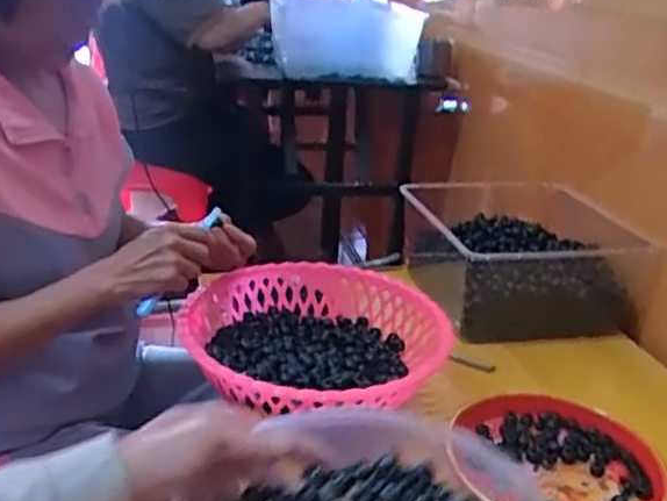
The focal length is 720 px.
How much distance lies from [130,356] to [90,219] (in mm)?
197

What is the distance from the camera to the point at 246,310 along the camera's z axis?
0.952m

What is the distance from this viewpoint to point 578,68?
1.514 meters

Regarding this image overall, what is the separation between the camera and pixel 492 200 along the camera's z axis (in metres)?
1.294

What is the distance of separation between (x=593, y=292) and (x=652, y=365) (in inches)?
5.02

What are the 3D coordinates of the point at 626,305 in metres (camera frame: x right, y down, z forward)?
(0.428, 0.080, 1.056)

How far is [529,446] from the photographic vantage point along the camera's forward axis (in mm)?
790

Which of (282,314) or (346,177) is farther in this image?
(346,177)

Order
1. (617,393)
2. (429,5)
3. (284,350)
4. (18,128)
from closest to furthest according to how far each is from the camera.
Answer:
1. (18,128)
2. (284,350)
3. (617,393)
4. (429,5)

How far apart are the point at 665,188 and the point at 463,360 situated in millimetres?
863

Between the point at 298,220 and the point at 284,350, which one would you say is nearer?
the point at 284,350

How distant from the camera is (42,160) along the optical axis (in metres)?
0.816

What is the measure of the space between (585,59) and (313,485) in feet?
4.160

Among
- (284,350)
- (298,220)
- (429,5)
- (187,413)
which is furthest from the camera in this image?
(298,220)

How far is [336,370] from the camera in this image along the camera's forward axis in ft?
2.688

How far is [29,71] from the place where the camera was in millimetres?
844

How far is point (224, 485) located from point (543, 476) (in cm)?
42.9

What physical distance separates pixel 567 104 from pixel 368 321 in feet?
2.901

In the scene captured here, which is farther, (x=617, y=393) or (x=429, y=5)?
(x=429, y=5)

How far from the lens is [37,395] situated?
0.888 meters

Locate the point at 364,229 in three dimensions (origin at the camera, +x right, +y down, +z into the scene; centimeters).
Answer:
(11.3, -7.6, 264.0)

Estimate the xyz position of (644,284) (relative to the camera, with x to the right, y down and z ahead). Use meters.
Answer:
(0.447, 0.048, 1.041)

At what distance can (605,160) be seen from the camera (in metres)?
1.571
